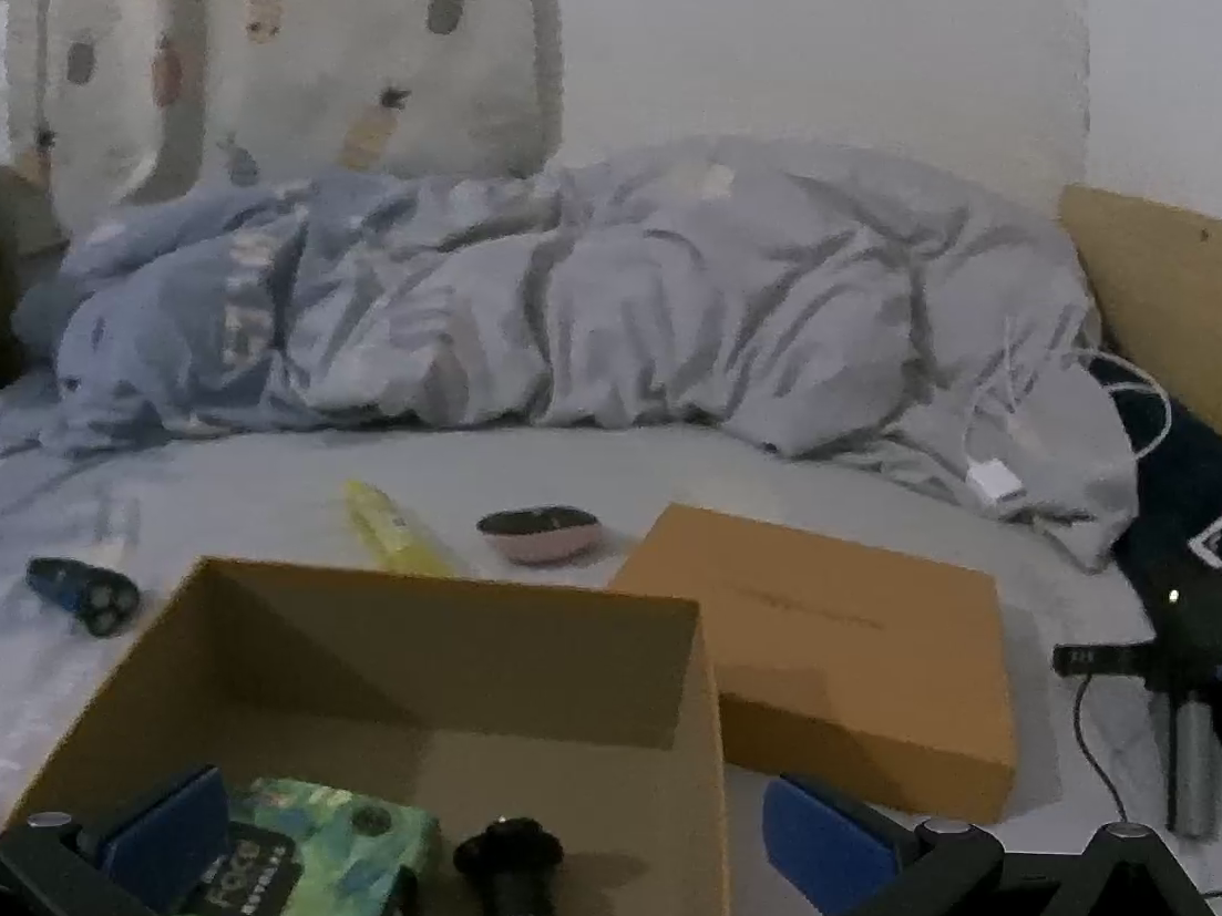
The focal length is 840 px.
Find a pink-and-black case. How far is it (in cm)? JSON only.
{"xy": [540, 534], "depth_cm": 69.6}
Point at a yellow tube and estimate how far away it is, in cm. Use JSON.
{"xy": [394, 524], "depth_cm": 70.5}
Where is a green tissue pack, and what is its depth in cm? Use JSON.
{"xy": [328, 885], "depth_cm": 35.6}
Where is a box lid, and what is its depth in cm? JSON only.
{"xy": [850, 652], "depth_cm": 51.8}
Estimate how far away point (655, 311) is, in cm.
100.8
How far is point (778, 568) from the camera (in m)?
0.62
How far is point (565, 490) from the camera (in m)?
0.85
